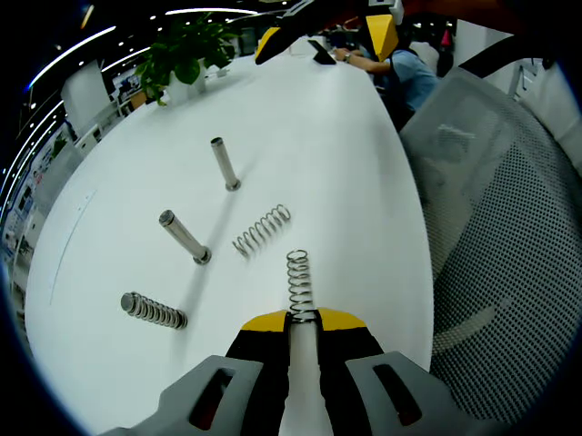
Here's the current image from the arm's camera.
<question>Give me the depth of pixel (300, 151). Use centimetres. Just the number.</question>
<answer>22.6</answer>
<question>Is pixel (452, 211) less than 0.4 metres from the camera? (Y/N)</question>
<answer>Y</answer>
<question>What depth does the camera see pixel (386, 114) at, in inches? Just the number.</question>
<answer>11.7</answer>
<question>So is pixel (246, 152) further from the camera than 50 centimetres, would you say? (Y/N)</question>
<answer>N</answer>
